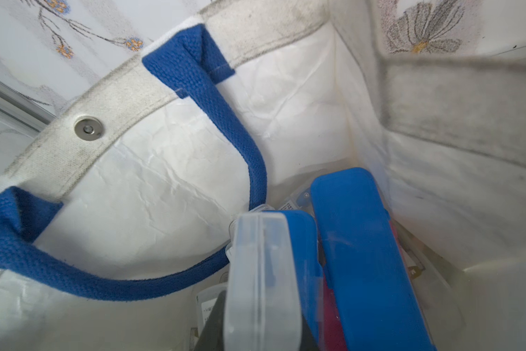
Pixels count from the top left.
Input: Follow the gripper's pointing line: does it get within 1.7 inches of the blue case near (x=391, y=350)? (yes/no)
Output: no
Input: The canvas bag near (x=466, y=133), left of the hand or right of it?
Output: right
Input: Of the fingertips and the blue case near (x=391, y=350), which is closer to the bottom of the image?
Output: the blue case near (x=391, y=350)
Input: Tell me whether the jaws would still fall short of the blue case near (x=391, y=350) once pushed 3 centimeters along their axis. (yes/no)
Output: no
